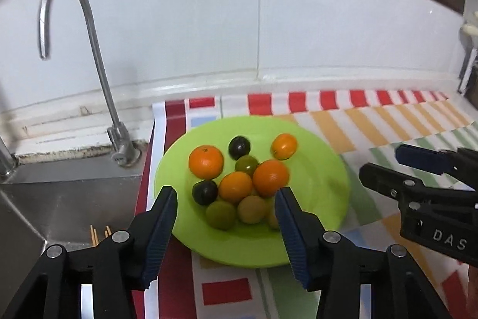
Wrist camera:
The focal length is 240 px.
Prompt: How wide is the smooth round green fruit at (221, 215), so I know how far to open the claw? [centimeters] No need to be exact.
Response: Approximately 3 centimeters.

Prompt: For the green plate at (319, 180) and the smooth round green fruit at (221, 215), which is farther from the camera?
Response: The green plate.

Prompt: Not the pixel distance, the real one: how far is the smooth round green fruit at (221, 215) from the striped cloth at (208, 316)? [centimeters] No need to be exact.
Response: Approximately 10 centimeters.

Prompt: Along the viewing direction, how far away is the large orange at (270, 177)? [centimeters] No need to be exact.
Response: Approximately 23 centimeters.

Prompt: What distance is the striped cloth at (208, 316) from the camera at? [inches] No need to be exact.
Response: Approximately 6 inches.

